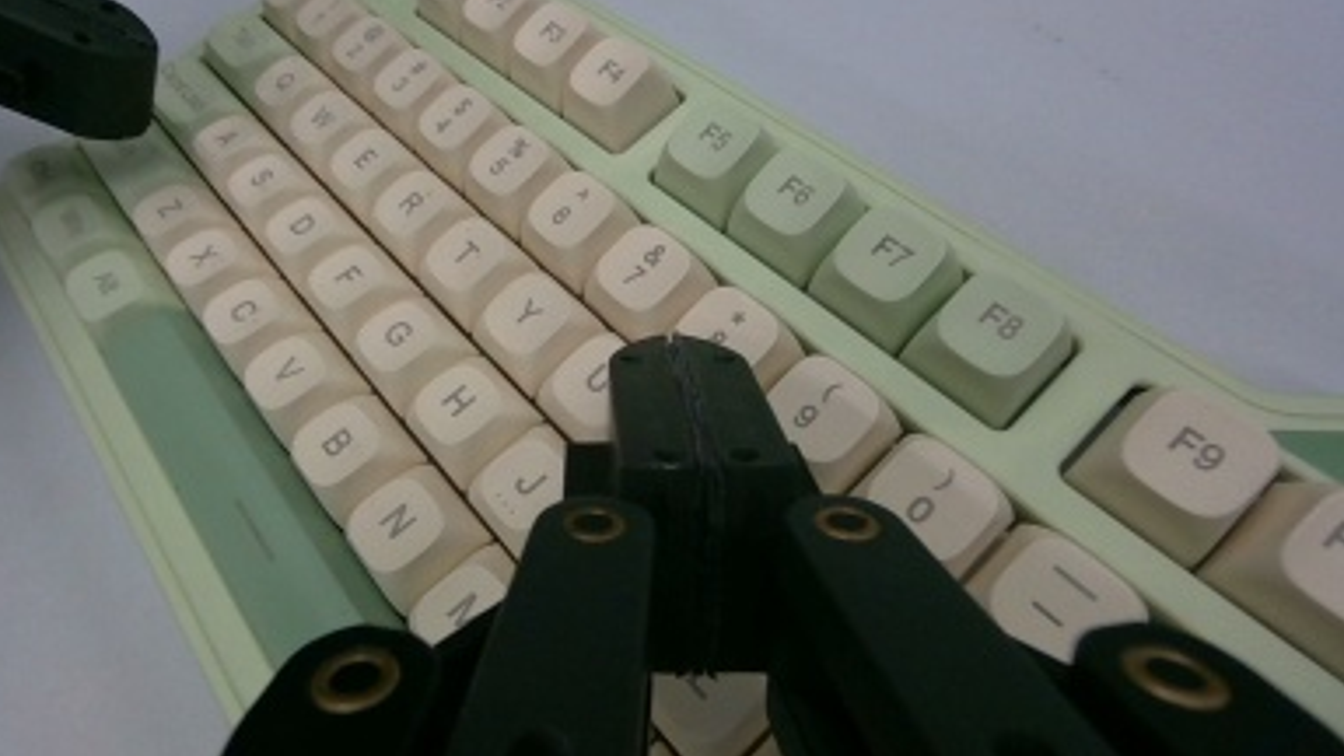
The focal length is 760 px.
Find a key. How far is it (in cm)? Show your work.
Location: (1181, 463)
Edges: (1130, 527), (1220, 406)
Apparent span = √((1220 - 1130)² + (527 - 406)²) = 151 px
Real span ≈ 1.9 cm
Depth = focal length · real span / apparent span = 760 · 1.9 / 151 = 9.6 cm
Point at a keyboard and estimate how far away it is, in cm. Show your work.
Location: (449, 190)
Edges: (34, 316), (1161, 337)
Apparent span = √((1161 - 34)² + (337 - 316)²) = 1127 px
Real span ≈ 21.3 cm
Depth = focal length · real span / apparent span = 760 · 21.3 / 1127 = 14.4 cm
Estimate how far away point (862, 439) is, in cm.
10.7
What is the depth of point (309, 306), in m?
0.15
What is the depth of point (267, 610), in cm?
11.5
